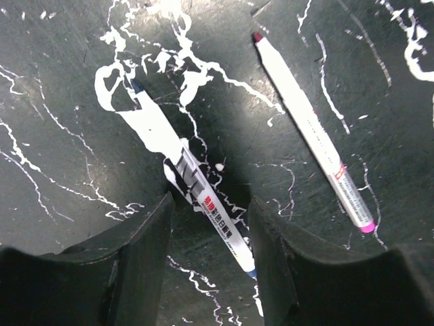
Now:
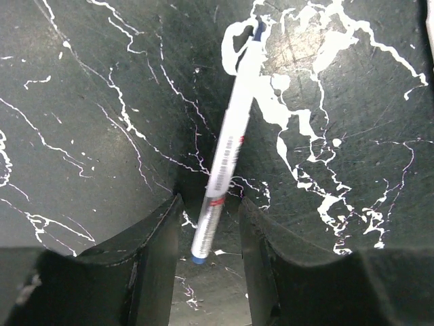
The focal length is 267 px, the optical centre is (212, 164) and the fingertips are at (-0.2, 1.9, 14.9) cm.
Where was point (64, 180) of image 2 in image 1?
out of view
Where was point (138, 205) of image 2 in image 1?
[43, 236]
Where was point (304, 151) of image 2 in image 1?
[192, 176]
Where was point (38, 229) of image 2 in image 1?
out of view
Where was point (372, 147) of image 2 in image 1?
[254, 170]
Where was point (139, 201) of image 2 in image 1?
[43, 232]
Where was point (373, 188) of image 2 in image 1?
[266, 208]
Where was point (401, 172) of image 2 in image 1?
[287, 192]
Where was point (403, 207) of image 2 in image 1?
[300, 225]
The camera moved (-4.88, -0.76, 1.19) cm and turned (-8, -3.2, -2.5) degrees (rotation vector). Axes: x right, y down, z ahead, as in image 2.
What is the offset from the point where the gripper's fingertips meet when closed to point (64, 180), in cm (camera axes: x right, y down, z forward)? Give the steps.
Same point in image 1: out of view, so can't triangulate
Estimated depth ≈ 14.0 cm
Right of the camera = (x - centre x) * depth / focal length = (64 - 212) * 14.0 / 267 = -7.8 cm
Down from the camera = (y - centre y) * depth / focal length = (180 - 164) * 14.0 / 267 = 0.8 cm
Offset = (right, down, depth) - fingertips = (-7.8, 0.8, 14.0) - (-0.2, 1.9, 14.9) = (-7.6, -1.1, -0.9) cm
Between the fingers? no
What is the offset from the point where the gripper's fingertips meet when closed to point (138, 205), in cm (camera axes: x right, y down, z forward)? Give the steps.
Same point in image 1: (43, 236)
Lens distortion: small
Corrected for the turn = (43, 236) rotated by (8, 3.2, 2.5) degrees = (65, 189)
Parallax in x = 65 - 138 = -73 px
Pixels from centre = 65 - 212 = -147 px
Depth = (focal length * move right - pixels from centre * move ahead) / parallax = (267 * (-4.88) - (-147) * 1.19) / (-73) = (-1302.96 - (-174.93)) / (-73) = -1128.03 / (-73) = 15.5 cm
Right of the camera = (x - centre x) * depth / focal length = (138 - 212) * 15.5 / 267 = -4.3 cm
Down from the camera = (y - centre y) * depth / focal length = (205 - 164) * 15.5 / 267 = 2.4 cm
Offset = (right, down, depth) - fingertips = (-4.3, 2.4, 15.5) - (-0.2, 1.9, 14.9) = (-4.1, 0.5, 0.6) cm
Between the fingers? maybe
